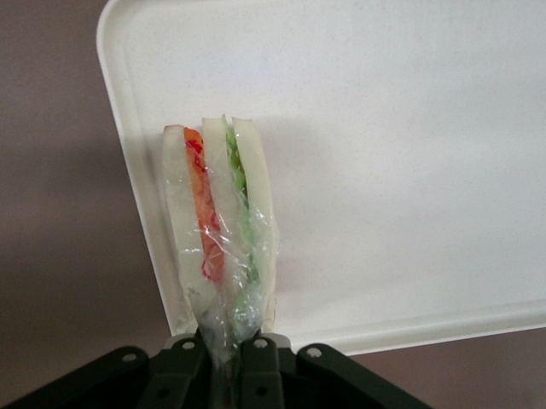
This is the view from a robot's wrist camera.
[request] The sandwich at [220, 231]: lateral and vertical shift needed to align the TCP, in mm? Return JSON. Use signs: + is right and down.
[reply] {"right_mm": -11, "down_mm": -46}
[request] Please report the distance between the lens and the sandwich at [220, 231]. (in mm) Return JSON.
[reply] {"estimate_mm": 141}
